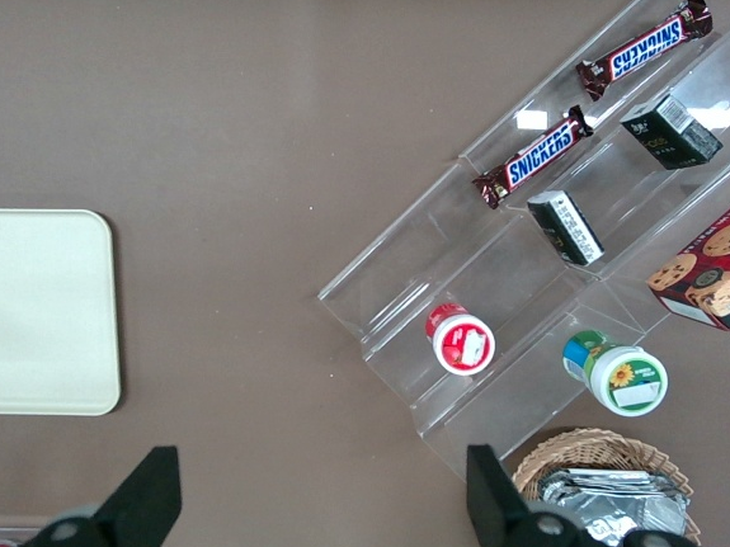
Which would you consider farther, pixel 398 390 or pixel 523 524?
pixel 398 390

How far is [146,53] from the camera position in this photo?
568mm

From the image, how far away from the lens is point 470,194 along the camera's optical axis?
23.05 inches

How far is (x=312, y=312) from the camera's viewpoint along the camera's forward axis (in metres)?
0.607

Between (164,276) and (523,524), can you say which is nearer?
(523,524)

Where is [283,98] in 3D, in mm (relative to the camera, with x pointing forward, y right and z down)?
(574, -92, -200)

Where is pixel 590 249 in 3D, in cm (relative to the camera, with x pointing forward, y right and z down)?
(44.2, 19.6, -2.1)

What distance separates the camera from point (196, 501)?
25.72 inches

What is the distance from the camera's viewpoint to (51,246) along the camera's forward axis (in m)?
0.596

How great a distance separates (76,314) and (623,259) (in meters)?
0.612

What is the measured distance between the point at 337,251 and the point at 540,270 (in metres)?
0.241

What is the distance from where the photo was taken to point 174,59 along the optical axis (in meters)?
0.568

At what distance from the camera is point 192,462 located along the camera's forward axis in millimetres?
649

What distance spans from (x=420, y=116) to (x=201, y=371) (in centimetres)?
40.3

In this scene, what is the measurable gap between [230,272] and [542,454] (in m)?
0.428

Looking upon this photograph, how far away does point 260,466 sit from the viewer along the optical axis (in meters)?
0.635

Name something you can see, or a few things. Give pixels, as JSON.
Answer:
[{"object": "tray", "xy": [19, 306]}]
